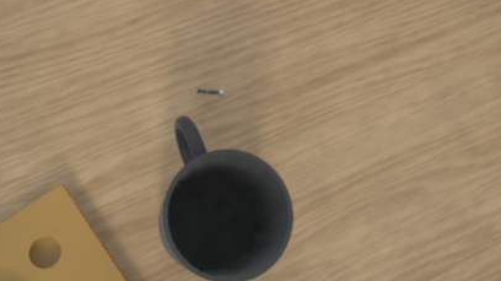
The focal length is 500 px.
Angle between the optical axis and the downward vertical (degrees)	16
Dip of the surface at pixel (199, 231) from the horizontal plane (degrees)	0
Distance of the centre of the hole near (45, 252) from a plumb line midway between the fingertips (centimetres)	9.0
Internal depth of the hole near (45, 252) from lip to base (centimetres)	1.1
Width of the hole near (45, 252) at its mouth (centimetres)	2.3
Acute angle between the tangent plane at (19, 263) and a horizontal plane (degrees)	0
